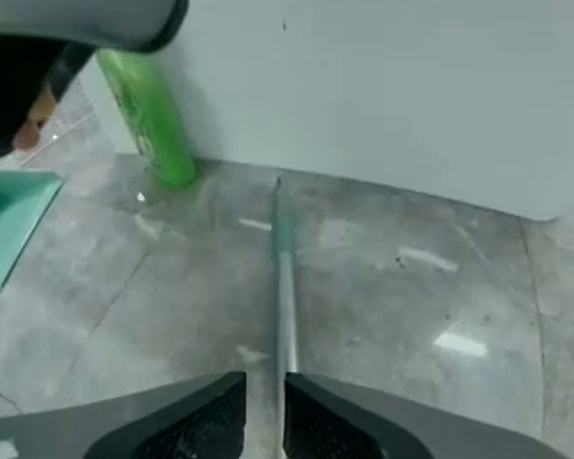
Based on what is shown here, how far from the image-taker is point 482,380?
180mm

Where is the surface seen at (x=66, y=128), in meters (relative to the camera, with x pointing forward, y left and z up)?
(0.559, 0.569, 0.279)

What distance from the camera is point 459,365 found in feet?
0.63

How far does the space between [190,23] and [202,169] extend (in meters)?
0.19

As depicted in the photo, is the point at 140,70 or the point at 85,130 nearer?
the point at 140,70

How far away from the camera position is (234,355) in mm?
205

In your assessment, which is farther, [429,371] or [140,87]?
[140,87]

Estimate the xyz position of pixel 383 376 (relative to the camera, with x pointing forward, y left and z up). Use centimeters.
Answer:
(19.0, -7.9, -11.6)

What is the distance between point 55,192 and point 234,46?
1.242 feet

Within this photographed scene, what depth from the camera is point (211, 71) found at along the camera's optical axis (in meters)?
0.30

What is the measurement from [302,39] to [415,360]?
32.1cm

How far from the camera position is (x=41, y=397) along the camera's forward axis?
168mm

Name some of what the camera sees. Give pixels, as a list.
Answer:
- handle (282, 257)

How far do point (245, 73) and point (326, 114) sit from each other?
10.5cm

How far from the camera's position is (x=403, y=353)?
0.20 m

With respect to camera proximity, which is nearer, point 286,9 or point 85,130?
point 286,9

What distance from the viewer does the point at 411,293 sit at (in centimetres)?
23.9

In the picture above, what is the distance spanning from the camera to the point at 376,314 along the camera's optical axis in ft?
0.74
